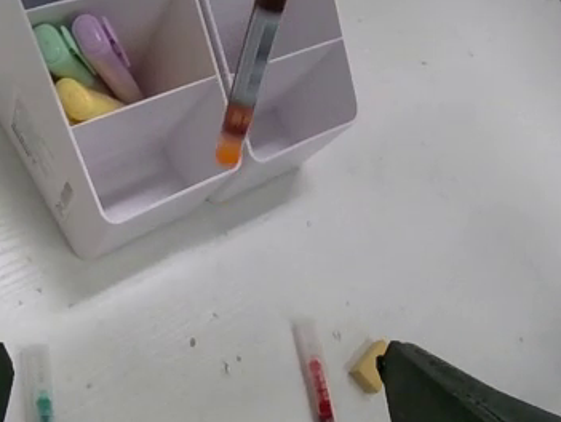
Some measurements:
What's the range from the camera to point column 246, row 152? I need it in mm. about 362 millimeters
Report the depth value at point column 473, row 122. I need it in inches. about 23.1 inches
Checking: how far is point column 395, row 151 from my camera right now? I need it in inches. about 20.8 inches
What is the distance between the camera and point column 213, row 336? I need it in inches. about 15.4 inches
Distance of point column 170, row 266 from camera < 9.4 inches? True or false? false
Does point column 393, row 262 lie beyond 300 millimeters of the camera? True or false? true
